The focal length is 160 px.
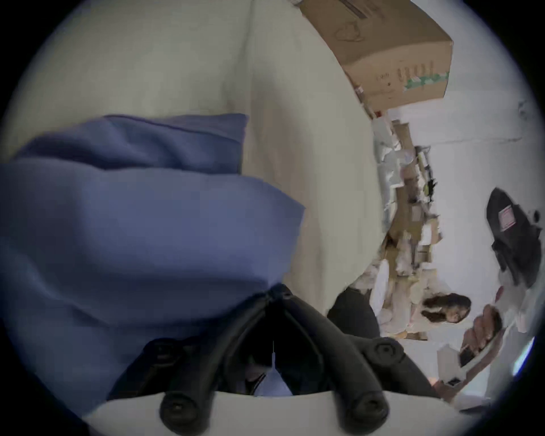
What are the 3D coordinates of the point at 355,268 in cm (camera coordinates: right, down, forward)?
(14.9, 9.0, 25.8)

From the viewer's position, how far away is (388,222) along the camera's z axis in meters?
0.458

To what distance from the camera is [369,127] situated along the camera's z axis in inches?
16.99

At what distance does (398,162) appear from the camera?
47.4cm

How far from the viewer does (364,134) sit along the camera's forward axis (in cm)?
36.3

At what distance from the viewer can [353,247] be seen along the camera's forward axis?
0.251 meters

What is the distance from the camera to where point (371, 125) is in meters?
0.470

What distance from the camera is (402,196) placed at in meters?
0.992

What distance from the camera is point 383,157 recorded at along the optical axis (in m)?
0.430

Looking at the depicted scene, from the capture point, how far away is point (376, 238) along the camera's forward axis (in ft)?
1.146
